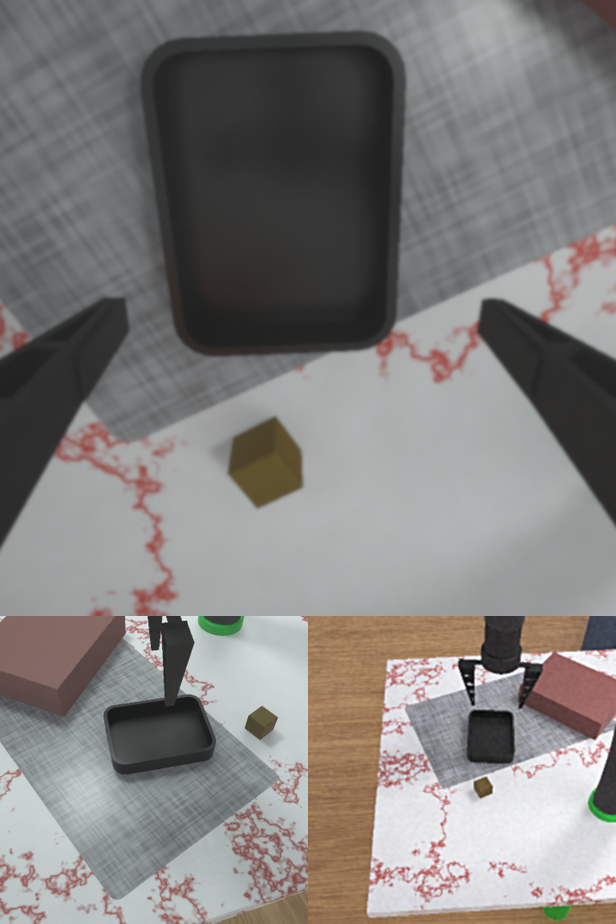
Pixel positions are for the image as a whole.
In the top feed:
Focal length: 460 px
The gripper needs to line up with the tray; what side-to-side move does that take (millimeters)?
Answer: 9 mm left
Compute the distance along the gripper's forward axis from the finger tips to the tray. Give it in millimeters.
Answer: 118 mm
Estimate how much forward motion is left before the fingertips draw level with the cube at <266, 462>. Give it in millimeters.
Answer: 90 mm
